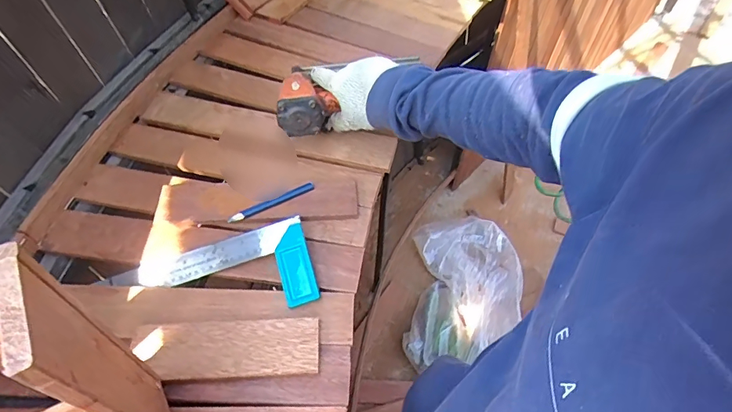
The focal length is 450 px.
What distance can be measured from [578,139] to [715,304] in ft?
0.71

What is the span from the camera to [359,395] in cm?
126.4

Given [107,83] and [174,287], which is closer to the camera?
[174,287]

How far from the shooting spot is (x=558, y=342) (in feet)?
0.78

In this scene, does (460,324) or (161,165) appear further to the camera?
(460,324)

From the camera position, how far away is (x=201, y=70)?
2.734ft

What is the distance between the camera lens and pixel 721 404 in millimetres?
156

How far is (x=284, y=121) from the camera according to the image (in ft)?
2.04

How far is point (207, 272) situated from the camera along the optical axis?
0.57 metres

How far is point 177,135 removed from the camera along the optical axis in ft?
2.36

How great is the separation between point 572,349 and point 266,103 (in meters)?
0.65

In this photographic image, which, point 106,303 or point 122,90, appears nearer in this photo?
point 106,303

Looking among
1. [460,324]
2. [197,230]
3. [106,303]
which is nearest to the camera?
[106,303]

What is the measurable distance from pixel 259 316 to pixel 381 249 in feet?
3.04

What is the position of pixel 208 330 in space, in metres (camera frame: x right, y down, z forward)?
(-0.179, 0.142, 0.510)

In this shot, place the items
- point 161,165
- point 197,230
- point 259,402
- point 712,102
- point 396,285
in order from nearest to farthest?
point 712,102 → point 259,402 → point 197,230 → point 161,165 → point 396,285

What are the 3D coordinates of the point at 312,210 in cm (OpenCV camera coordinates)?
(-7.4, 0.6, 61.6)

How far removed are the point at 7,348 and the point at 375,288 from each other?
1.27 meters

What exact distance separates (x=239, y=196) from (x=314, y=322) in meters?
0.22

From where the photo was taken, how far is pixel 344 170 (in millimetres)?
666

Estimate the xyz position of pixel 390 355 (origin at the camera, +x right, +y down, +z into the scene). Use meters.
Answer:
(0.074, 0.447, 1.335)

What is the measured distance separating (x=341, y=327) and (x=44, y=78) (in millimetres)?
567

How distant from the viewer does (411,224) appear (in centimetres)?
154.8
